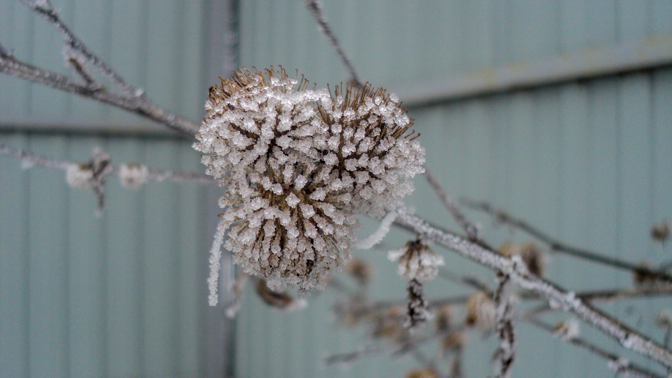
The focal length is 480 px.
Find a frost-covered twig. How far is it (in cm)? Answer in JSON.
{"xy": [599, 352], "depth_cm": 19.2}
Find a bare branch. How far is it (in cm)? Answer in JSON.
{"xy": [453, 207], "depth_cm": 18.5}
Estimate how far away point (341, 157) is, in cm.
11.7
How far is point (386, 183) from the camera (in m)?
0.117
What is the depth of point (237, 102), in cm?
11.7
